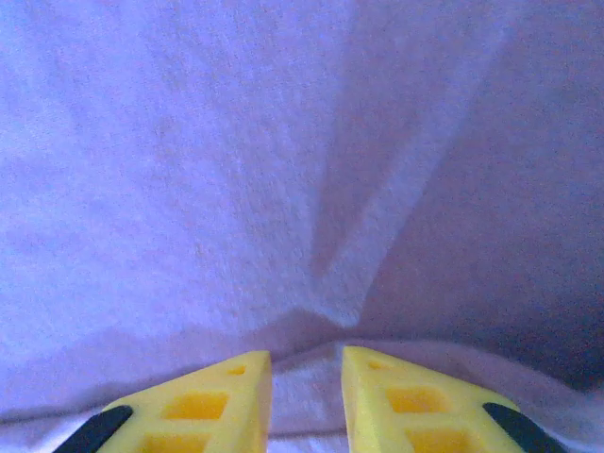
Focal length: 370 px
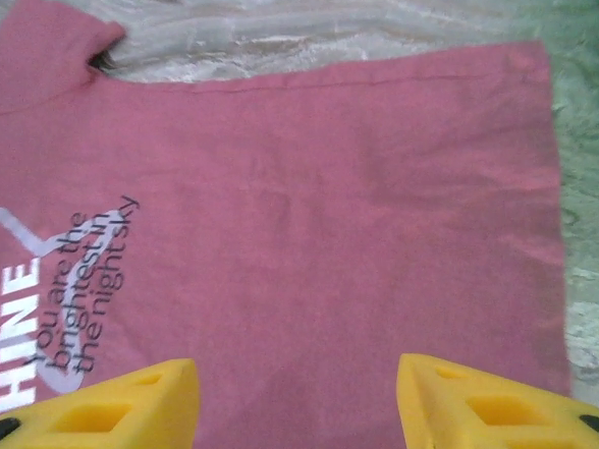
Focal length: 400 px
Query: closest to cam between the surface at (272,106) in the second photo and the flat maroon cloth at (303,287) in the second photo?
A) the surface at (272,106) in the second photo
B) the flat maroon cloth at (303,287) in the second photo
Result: B
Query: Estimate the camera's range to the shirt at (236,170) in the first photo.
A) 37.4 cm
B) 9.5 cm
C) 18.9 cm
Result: B
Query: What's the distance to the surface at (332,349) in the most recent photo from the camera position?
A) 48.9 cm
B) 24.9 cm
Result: B
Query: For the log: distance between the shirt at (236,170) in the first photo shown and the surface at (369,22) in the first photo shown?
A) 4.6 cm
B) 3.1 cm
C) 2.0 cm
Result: A
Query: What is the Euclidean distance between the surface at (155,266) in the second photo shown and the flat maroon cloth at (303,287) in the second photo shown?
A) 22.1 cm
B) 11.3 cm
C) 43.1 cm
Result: B
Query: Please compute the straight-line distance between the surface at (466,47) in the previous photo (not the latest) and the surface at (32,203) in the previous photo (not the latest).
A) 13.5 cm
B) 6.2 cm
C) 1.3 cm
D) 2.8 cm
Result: A
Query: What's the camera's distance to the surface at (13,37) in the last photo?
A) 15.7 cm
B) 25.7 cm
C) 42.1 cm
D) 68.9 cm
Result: C
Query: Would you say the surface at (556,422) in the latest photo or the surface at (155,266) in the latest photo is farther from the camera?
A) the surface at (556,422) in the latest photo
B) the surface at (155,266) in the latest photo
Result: B
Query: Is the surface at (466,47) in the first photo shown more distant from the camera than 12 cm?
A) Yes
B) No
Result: B
